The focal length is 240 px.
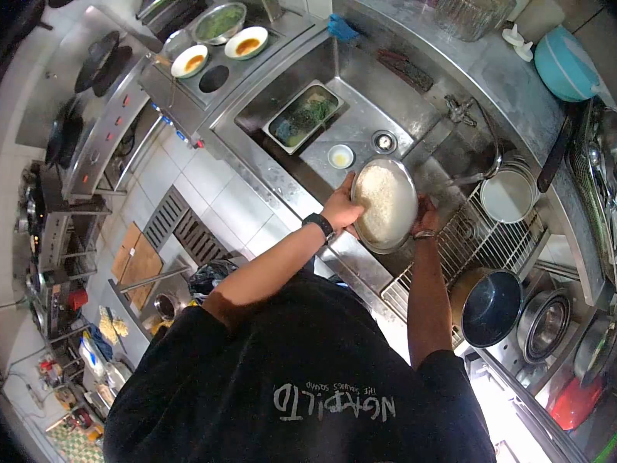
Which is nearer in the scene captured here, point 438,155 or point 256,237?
point 438,155

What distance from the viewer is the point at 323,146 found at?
35.50 inches

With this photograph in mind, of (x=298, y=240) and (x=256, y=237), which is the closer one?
(x=298, y=240)

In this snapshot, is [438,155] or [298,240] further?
[438,155]

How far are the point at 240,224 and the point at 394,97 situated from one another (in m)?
1.153

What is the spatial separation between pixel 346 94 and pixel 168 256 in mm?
1588

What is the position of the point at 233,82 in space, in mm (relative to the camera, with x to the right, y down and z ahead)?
(-257, -500, 655)

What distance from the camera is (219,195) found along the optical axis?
1.446 metres

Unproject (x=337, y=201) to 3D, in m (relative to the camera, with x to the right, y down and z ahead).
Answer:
(0.054, -0.056, 0.442)

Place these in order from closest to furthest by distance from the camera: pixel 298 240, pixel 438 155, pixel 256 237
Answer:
pixel 298 240 → pixel 438 155 → pixel 256 237

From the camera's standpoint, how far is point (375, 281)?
647 mm

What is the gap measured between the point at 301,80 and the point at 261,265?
0.747 metres

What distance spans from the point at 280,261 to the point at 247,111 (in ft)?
1.960

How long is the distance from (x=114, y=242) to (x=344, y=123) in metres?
2.076

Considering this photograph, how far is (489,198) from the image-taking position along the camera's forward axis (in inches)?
21.21

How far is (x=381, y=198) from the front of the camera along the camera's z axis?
1.885 ft

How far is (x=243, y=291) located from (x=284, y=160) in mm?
686

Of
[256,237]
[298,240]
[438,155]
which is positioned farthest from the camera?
[256,237]

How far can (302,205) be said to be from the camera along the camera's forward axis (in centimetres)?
67.9

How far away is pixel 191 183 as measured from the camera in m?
1.497

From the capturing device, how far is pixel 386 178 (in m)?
0.569

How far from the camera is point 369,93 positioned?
83.9cm

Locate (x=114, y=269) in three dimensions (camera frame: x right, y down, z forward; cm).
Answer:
(-178.3, 33.8, 160.9)
